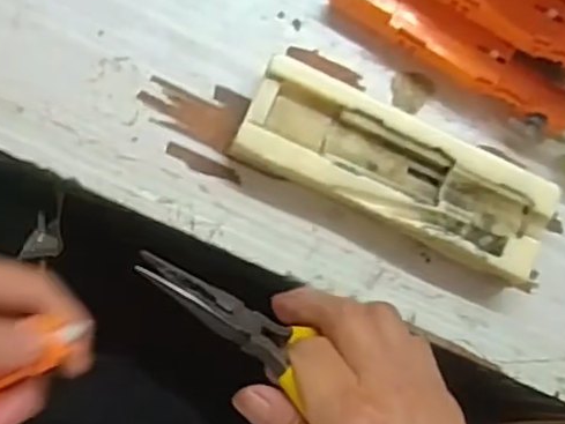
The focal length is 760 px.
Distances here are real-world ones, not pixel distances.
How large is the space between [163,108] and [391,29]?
0.105 meters

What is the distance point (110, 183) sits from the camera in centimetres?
33.0

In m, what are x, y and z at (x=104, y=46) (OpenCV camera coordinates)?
(-0.077, -0.070, 0.339)

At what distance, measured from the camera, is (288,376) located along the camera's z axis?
0.277 meters

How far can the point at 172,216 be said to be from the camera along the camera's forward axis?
332 mm

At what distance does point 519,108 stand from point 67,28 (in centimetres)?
20.1

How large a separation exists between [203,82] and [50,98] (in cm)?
6.6

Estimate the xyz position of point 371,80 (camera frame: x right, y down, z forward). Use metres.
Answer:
(0.040, -0.058, 0.354)

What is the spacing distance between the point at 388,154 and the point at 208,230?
85 millimetres

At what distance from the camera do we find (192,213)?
333 mm

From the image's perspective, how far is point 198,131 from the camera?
1.114 ft

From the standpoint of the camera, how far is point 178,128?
338 millimetres

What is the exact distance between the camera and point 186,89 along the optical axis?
34.2cm

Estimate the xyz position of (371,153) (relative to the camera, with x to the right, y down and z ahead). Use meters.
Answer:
(0.038, -0.024, 0.334)

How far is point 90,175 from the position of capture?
33.0 cm

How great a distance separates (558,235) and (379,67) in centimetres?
11.4

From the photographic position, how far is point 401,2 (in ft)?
1.121
